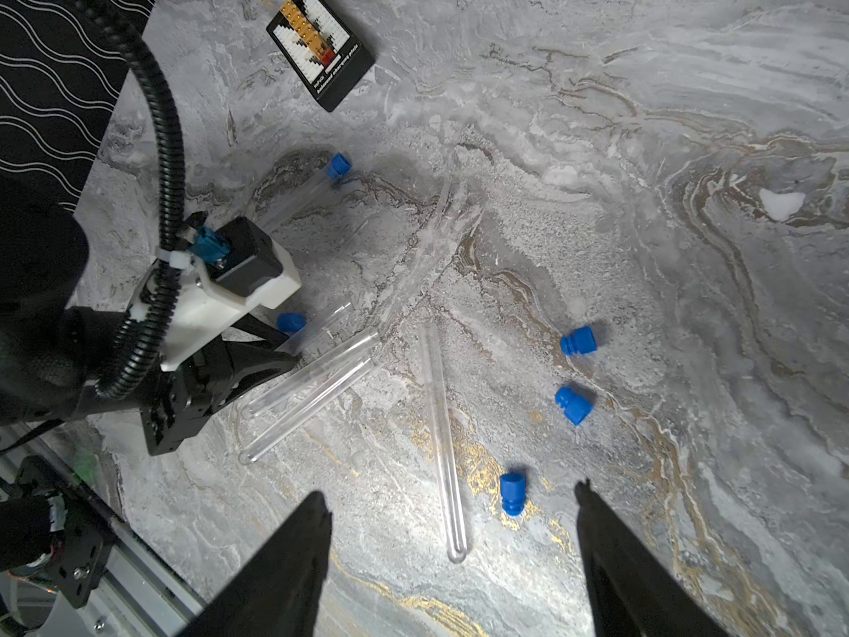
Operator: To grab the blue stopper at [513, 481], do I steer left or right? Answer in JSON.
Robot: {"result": "right"}
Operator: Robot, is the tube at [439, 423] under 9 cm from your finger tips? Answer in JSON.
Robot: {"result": false}
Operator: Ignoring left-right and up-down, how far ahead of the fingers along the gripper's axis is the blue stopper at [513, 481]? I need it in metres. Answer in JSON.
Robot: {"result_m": 0.09}
